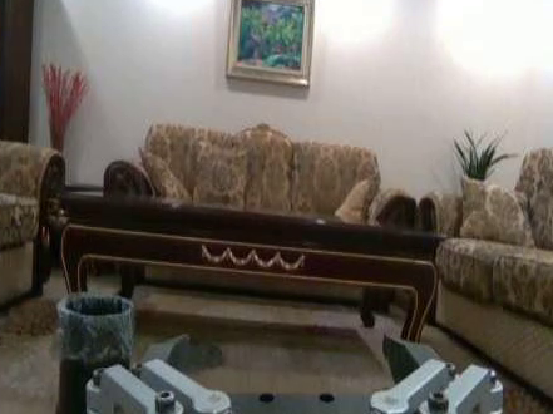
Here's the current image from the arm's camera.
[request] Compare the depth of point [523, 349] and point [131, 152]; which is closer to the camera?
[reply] Point [523, 349] is nearer the lens.
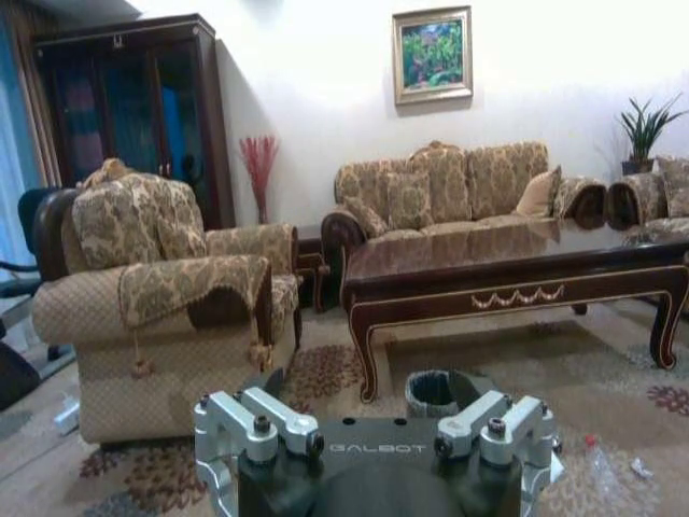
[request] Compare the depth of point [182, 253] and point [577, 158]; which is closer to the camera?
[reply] Point [182, 253] is nearer the lens.
